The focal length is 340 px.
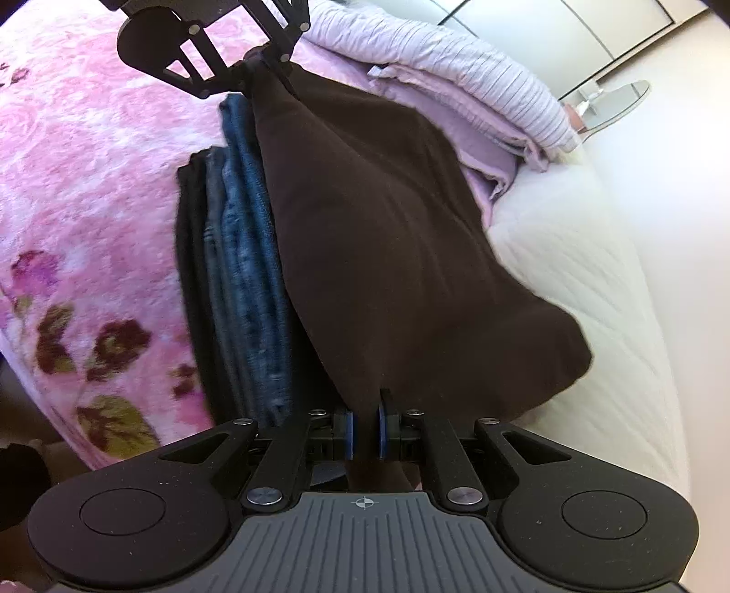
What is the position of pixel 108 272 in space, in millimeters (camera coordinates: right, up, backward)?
(-227, 43, -252)

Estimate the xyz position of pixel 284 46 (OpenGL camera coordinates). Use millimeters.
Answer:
(-58, 223, -209)

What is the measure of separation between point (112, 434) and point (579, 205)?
82.3 centimetres

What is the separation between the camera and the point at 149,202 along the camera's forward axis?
0.994 ft

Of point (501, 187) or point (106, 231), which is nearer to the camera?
point (106, 231)

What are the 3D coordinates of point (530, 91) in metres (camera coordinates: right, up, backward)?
(0.436, 0.569, -0.634)

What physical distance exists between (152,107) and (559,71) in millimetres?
2227

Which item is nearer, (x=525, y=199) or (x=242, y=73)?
(x=242, y=73)

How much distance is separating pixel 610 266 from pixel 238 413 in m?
0.556

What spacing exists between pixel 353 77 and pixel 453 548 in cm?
94.6

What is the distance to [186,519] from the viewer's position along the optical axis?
0.047 meters

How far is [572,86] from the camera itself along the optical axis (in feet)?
4.708

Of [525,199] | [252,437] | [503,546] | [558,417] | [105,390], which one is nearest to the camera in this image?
[503,546]

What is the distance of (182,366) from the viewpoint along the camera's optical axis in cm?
26.3

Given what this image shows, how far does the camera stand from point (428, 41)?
2.015ft

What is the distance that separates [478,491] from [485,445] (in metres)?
0.025

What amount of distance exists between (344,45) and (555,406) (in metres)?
0.905

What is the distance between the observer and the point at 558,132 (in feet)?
2.191

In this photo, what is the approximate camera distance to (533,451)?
7.4 cm

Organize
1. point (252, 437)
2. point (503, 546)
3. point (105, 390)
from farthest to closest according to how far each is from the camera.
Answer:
point (105, 390) > point (252, 437) > point (503, 546)

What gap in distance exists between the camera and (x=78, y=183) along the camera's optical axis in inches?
10.11

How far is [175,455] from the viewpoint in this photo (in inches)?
2.77

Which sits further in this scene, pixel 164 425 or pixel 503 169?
pixel 503 169
